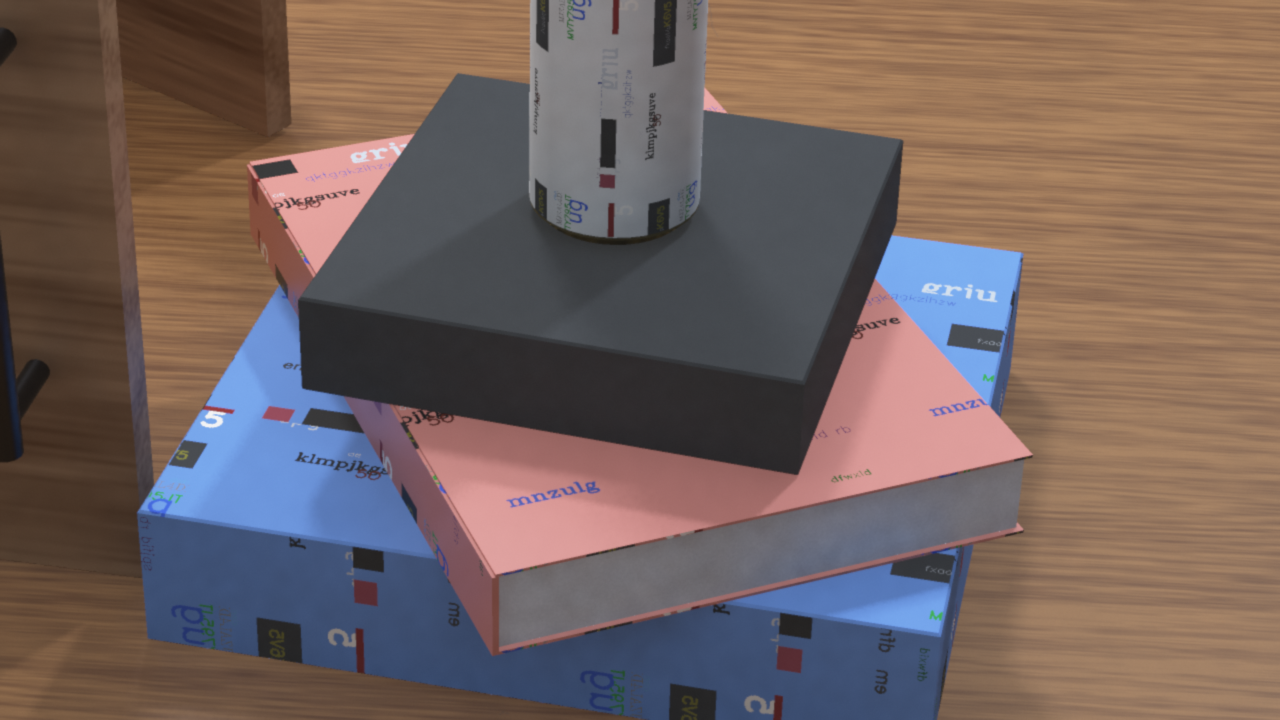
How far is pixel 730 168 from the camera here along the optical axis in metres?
0.94

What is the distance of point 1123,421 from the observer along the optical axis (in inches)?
40.26

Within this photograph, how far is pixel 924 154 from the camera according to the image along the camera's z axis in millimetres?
1180

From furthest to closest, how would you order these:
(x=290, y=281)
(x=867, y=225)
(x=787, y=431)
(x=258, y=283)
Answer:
1. (x=258, y=283)
2. (x=290, y=281)
3. (x=867, y=225)
4. (x=787, y=431)

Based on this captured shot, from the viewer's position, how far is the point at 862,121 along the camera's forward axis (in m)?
1.20

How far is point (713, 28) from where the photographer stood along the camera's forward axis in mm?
1270

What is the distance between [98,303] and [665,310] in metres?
0.17

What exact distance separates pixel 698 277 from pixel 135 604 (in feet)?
0.68

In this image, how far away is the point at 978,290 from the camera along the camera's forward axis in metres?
1.00

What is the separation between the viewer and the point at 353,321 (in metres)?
0.87

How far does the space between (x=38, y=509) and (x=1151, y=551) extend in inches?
14.11

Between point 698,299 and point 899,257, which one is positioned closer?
point 698,299

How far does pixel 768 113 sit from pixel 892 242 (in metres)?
0.20

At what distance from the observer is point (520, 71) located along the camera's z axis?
123.2 centimetres

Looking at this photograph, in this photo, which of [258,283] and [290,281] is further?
[258,283]

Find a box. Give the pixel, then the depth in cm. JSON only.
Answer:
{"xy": [605, 320], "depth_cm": 86.1}

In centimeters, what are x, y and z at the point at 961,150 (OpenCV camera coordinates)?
(13.0, -8.5, 118.4)

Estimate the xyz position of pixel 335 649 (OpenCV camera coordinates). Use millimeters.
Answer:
(-93, 88, 892)
